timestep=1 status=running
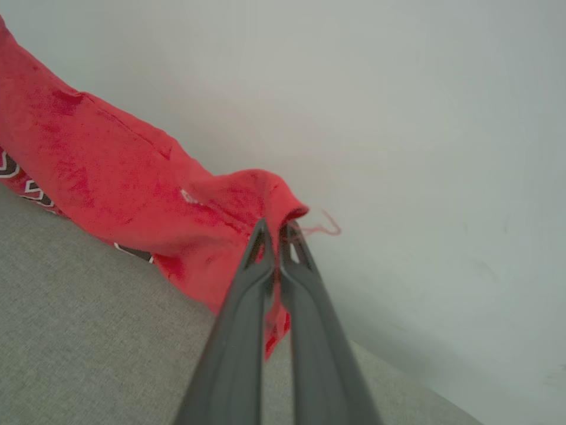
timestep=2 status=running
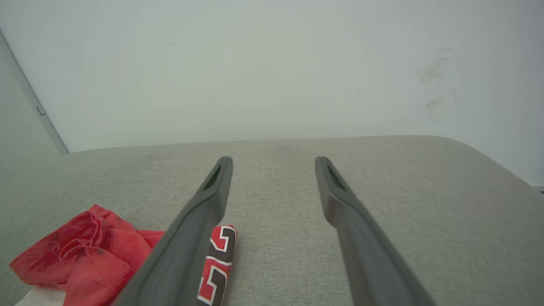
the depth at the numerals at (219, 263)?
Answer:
The numerals at (219, 263) lies at roughly 0.199 meters from the camera.
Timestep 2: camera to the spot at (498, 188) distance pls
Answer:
Relative to the camera, the spot at (498, 188) sits at a depth of 0.288 meters.
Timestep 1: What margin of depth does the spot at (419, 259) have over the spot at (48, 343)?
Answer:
Relative to the spot at (48, 343), the spot at (419, 259) is further back by 0.145 meters.
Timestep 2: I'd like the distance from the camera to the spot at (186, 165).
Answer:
The spot at (186, 165) has a depth from the camera of 0.421 meters.
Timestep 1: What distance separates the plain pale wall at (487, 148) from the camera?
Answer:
In camera coordinates, the plain pale wall at (487, 148) has a depth of 0.247 meters.
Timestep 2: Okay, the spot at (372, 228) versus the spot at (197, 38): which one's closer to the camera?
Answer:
Of the spot at (372, 228) and the spot at (197, 38), the camera is closer to the spot at (372, 228).
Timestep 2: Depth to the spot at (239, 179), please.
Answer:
The estimated depth of the spot at (239, 179) from the camera is 0.356 meters.
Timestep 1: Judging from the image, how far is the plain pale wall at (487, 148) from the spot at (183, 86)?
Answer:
The actual distance between the plain pale wall at (487, 148) and the spot at (183, 86) is close to 0.307 meters.
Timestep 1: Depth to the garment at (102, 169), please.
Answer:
Looking through the camera, the garment at (102, 169) is about 0.208 meters away.
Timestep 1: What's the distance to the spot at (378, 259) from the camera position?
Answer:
Measured from the camera, the spot at (378, 259) is 0.365 meters away.
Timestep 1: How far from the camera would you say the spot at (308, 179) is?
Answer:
The depth of the spot at (308, 179) is 0.332 meters.
